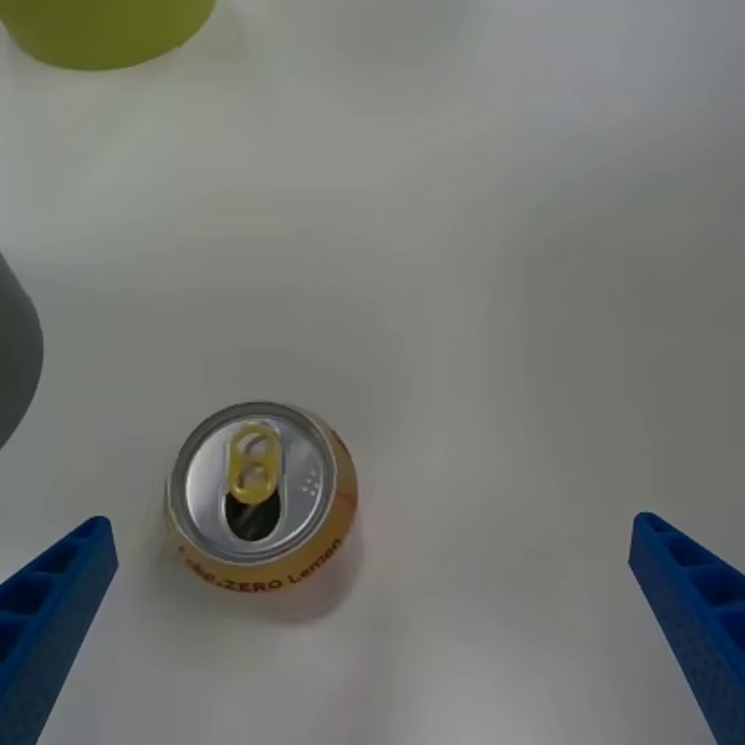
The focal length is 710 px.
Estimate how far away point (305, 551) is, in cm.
22.3
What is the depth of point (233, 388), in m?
0.379
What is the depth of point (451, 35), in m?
0.511
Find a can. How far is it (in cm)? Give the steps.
Location: (246, 496)
Edges: (262, 403), (262, 592)
Apparent size = 592 - 403 = 189 px
Physical size ≈ 6.1 cm
Distance = focal length × physical size / apparent size = 710 × 6.1 / 189 = 22.9 cm
